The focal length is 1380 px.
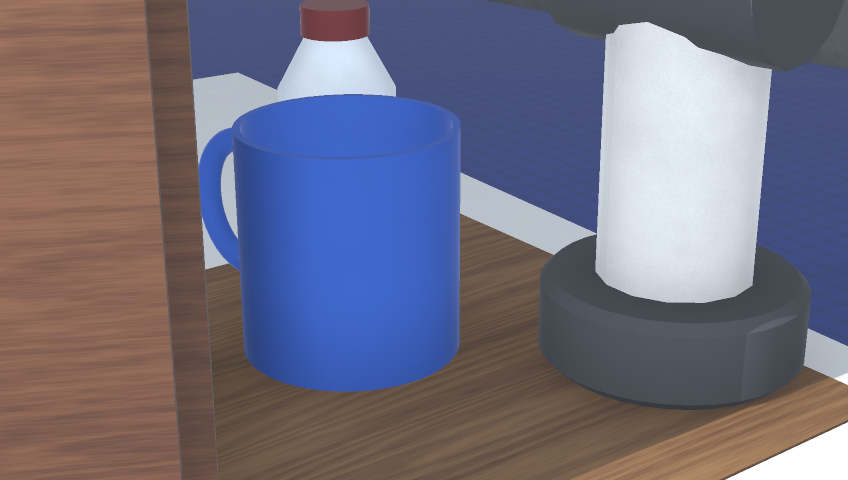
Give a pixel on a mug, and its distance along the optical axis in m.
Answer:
(342, 237), 0.497 m

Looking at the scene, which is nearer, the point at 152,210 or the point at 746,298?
the point at 152,210

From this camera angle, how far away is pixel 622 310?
504 mm

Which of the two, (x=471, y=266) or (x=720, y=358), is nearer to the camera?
(x=720, y=358)

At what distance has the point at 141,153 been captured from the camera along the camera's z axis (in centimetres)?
33.4

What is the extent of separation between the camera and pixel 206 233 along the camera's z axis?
0.679 meters

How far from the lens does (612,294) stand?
0.517 metres

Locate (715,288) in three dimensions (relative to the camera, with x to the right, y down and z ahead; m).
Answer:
(0.108, 0.018, 0.510)

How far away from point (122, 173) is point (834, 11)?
0.912ft

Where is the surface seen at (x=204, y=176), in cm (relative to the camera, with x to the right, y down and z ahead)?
(-9.2, -2.7, 57.6)

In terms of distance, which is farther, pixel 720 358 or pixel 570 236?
pixel 570 236

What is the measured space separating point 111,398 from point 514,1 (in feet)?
13.035

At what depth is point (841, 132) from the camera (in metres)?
2.979

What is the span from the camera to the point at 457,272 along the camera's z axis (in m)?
0.539

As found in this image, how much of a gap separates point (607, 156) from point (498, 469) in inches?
4.97

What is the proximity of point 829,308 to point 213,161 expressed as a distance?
5.591ft

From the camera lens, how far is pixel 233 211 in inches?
27.90

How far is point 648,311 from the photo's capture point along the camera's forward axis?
50.3 cm
